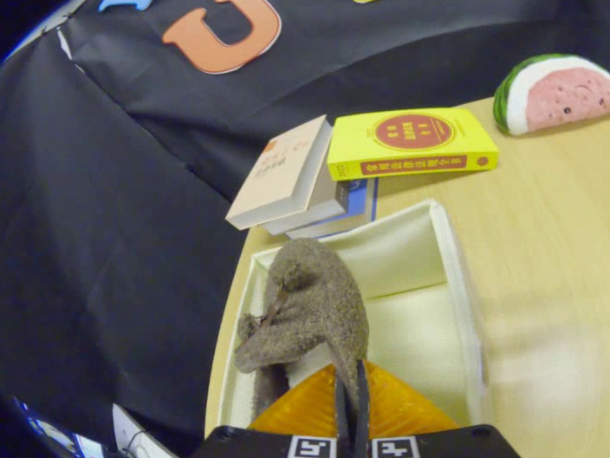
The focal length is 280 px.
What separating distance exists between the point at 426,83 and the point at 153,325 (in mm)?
1101

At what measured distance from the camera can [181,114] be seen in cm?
74.2

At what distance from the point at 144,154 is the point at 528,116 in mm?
1013

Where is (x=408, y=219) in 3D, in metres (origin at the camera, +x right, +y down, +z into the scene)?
(0.075, -0.009, 0.193)

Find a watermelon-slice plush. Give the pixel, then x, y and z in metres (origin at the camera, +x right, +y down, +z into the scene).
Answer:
(556, 94), at (0.380, -0.262, 0.251)

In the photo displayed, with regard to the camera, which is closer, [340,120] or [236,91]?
[340,120]

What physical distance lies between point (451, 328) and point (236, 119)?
79.2cm

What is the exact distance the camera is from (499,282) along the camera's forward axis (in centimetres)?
25.5

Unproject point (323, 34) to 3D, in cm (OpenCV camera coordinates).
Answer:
(1.0, -54.7, 51.9)

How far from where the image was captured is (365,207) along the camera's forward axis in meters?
0.425

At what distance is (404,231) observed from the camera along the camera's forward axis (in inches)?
7.99

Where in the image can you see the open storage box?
(457, 304)

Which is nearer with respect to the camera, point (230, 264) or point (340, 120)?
point (340, 120)

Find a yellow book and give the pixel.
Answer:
(412, 143)

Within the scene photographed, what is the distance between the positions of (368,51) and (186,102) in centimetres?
54.1

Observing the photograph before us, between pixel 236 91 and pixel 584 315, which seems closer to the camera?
pixel 584 315

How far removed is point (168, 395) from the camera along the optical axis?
665 millimetres

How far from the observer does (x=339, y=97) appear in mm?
658

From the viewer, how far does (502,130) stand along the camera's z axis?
15.44 inches

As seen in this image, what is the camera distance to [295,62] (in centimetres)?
59.5

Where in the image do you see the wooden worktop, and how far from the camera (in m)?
[578,270], 0.192 m

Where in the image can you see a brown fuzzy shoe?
(308, 304)
